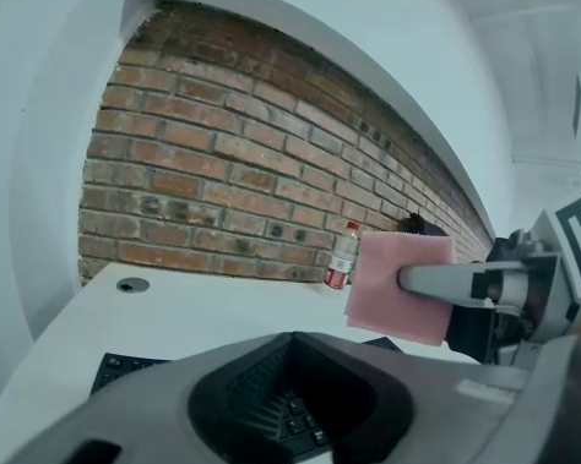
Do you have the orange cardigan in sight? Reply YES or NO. NO
Can the camera see the cloth right now? Reply YES or NO. YES
How far does the surface at (356, 372) lie from the point of view of this shot? (Unit: centimetres) 5.9
